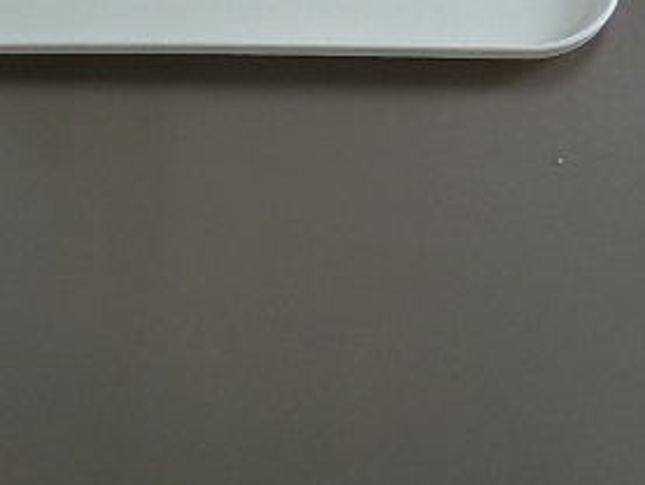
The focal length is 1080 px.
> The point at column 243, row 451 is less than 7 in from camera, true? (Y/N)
N
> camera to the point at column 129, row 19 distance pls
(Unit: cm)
43.5
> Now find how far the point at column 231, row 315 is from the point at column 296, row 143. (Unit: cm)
7.2
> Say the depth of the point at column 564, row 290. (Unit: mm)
377
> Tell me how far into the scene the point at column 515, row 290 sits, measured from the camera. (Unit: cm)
37.8
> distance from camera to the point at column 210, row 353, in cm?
37.8
